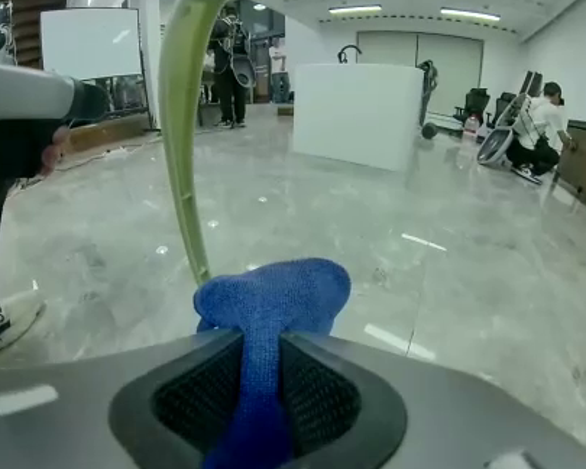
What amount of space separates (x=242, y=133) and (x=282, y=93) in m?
5.320

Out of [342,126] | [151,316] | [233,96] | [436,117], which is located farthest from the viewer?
[436,117]

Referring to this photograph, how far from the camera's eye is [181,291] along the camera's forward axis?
0.402 meters

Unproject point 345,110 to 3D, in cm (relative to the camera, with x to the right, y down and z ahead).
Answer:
(31.1, -69.8, 113.5)

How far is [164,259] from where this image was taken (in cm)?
47.6

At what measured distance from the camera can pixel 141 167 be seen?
3.753ft

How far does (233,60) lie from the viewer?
2.215 metres

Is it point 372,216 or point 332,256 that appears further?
point 372,216

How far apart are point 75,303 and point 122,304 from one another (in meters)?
0.122

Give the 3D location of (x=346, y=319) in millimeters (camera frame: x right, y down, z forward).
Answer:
(98, 152, 381)

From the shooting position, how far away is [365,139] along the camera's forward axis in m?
1.162

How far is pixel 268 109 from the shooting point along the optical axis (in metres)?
4.817

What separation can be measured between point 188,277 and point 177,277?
0.027 meters

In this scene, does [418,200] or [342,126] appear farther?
[342,126]

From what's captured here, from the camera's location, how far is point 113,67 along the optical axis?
1.588 m

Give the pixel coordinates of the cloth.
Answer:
(274,293)

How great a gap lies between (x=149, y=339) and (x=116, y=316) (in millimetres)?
98

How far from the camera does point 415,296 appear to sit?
16.87 inches
